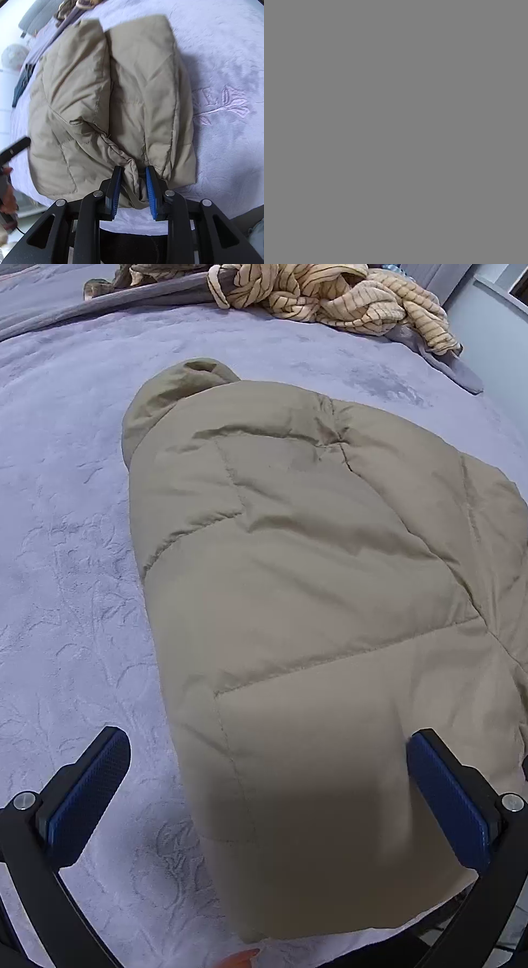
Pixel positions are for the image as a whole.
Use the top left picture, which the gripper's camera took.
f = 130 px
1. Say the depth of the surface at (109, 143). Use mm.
121
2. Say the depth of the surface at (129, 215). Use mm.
167
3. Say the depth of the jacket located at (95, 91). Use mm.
116
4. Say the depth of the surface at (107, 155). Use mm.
120
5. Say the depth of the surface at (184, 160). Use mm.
119
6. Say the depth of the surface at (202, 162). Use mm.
140
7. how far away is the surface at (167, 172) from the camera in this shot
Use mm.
109
